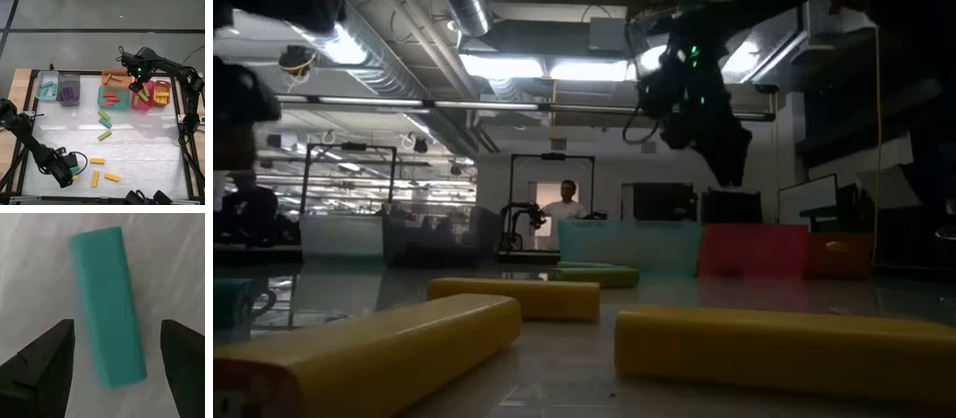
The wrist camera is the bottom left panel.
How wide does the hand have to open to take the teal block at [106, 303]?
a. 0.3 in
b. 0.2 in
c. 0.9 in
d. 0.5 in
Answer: c.
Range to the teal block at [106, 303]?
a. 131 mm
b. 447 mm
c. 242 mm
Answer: a.
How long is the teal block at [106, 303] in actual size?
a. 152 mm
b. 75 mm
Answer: b.
